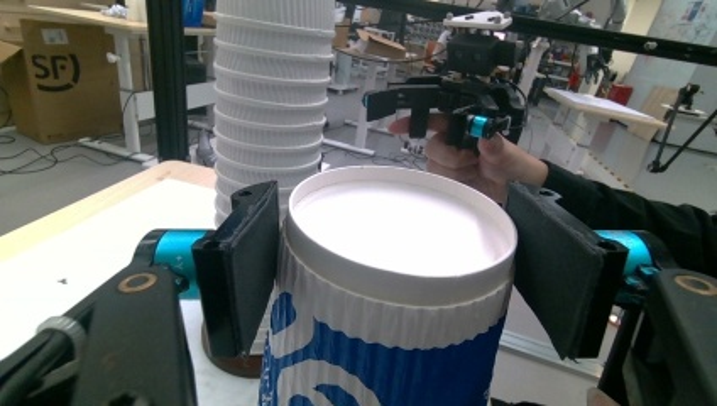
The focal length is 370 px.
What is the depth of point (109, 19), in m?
1.783
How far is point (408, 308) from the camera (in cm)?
7.2
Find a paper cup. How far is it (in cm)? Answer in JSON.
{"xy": [394, 278], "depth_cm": 7.1}
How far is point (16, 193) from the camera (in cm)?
159.8
